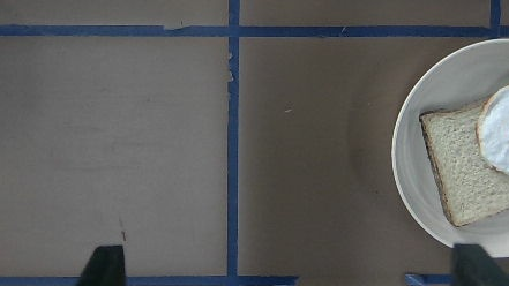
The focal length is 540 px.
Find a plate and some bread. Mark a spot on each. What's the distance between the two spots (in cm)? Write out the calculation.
Plate: at (465, 76), depth ~ 48.7 cm
Bread: at (476, 192), depth ~ 48.7 cm
Offset in the image plane ~ 10.5 cm
Depth offset = 48.7 - 48.7 = 0.0 cm
Distance = sqrt(offset in the image plane**2 + depth offset**2) = sqrt(10.5**2 + 0.0**2) = 10.5 cm
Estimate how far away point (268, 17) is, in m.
0.490
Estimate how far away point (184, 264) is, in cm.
50.9
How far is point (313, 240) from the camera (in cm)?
50.9
